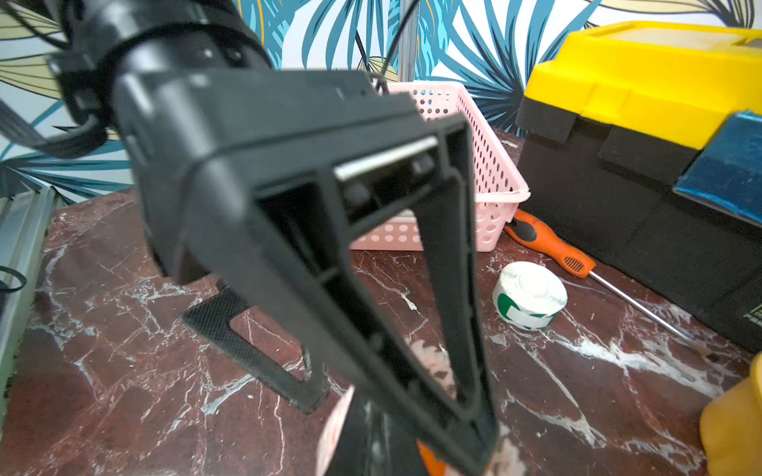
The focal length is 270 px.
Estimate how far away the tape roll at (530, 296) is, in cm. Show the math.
Actual span ≈ 5.9 cm
Opposite edges: (514, 325), (544, 267)
Apparent span = √((544 - 514)² + (325 - 267)²) = 65 px
Distance from the camera = focal length × actual span / apparent span = 270 × 5.9 / 65 = 24.5 cm
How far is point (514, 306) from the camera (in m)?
0.23
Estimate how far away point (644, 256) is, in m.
0.25
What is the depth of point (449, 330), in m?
0.07
